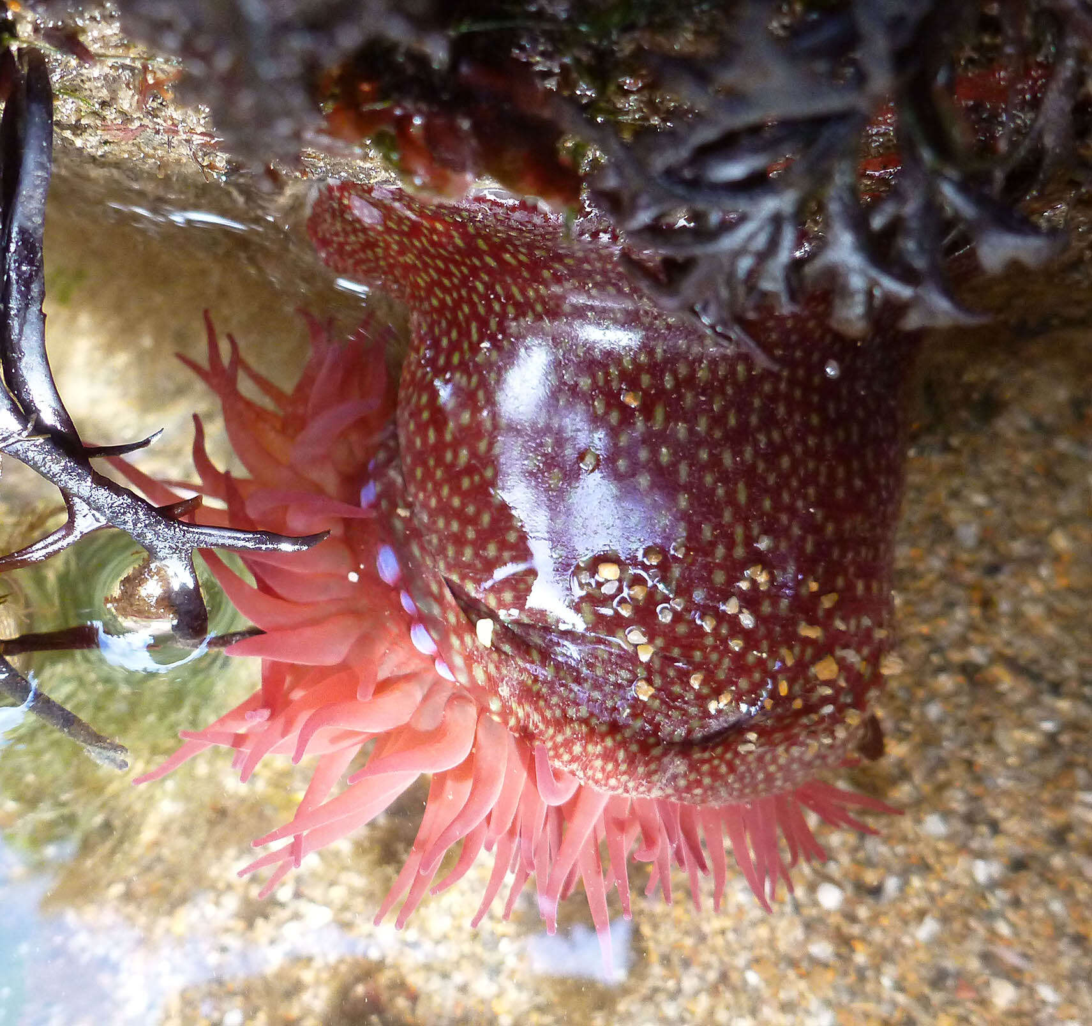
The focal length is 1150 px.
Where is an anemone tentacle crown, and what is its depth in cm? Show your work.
Location: (566, 562)
Edges: (233, 343), (861, 824)
Apparent size = √((861 - 233)² + (824 - 343)²) = 791 px
True size ≈ 7.1 cm
Distance = focal length × true size / apparent size = 1150 × 7.1 / 791 = 10.3 cm
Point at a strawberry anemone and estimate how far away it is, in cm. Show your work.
Location: (410, 687)
Edges: (191, 365), (699, 906)
Apparent size = √((699 - 191)² + (906 - 365)²) = 742 px
True size ≈ 7.4 cm
Distance = focal length × true size / apparent size = 1150 × 7.4 / 742 = 11.5 cm
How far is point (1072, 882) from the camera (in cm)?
11.6
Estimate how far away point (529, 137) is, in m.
0.074
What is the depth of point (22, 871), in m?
0.141
